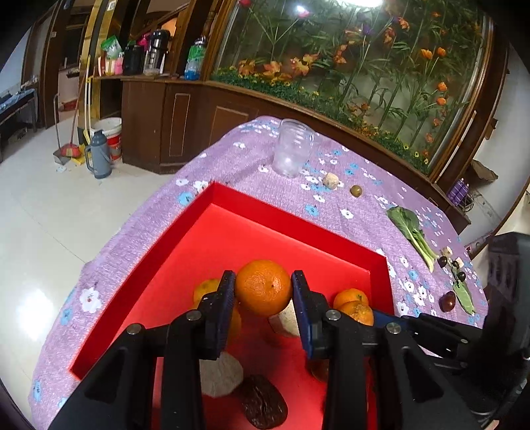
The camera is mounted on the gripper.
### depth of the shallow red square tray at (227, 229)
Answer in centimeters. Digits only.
22.2

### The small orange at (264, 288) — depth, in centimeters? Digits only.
10.2

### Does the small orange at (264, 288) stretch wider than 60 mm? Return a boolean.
False

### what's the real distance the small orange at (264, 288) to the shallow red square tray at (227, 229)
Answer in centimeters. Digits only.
12.9

